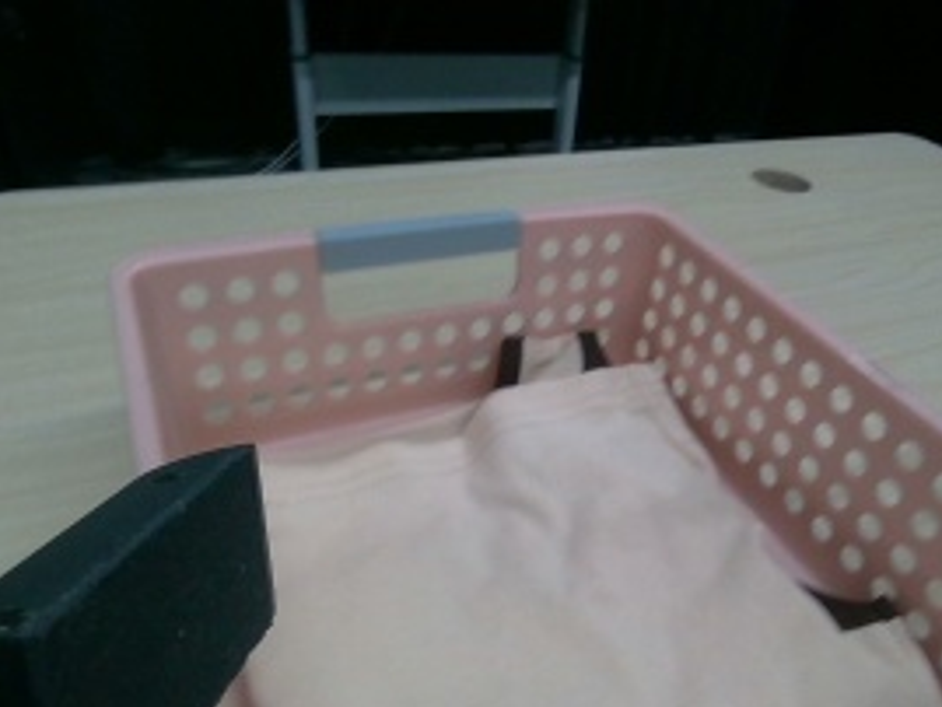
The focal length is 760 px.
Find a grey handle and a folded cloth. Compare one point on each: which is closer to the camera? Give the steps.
Grey handle: at (418, 243), depth ≈ 28.8 cm
Folded cloth: at (562, 596), depth ≈ 25.1 cm
Depths: 25.1 < 28.8
Answer: folded cloth
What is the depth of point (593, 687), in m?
0.23
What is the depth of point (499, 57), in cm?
211.0
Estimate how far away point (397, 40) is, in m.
2.23
